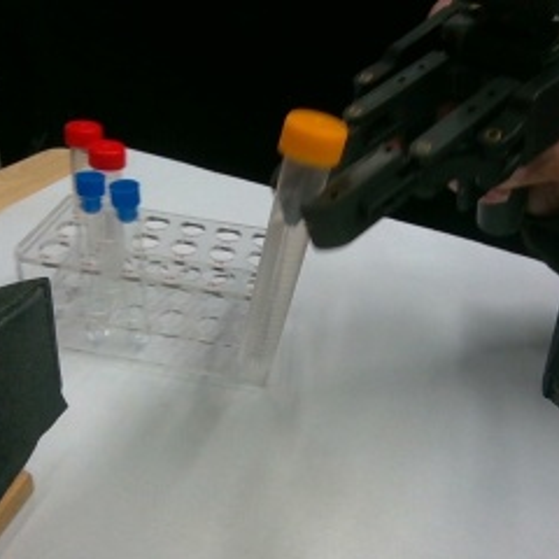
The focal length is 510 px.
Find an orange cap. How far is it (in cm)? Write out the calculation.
Position in the image: (313, 131)
Opposite edges: (282, 128), (342, 146)
Span in pixels = sqrt((342 - 282)**2 + (146 - 128)**2) = 63 px
True span ~ 2.0 cm
Depth = focal length * true span / span in pixels = 510 * 2.0 / 63 = 16.2 cm
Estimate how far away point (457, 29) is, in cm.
20.3
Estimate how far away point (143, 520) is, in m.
0.240
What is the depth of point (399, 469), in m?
0.281
